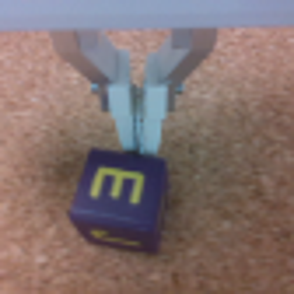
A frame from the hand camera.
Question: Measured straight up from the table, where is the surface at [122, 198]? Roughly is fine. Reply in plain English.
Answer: It's 4 cm up.

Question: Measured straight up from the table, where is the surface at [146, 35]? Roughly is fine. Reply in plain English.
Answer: It's 0 cm up.

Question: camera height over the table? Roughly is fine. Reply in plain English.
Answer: It's 18 cm up.

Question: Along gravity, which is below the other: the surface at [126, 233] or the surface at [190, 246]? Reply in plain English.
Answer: It's the surface at [190, 246].

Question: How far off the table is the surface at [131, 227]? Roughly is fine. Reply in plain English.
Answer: Its height is 3 cm.

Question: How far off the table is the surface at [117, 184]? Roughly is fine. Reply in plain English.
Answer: It's 4 cm up.

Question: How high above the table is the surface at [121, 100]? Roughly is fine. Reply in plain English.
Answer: It's 2 cm up.

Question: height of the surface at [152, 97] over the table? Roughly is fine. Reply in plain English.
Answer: Its height is 2 cm.

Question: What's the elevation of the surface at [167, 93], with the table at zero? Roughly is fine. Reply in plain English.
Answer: It's 2 cm up.

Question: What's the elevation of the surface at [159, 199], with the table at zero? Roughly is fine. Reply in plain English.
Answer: It's 4 cm up.

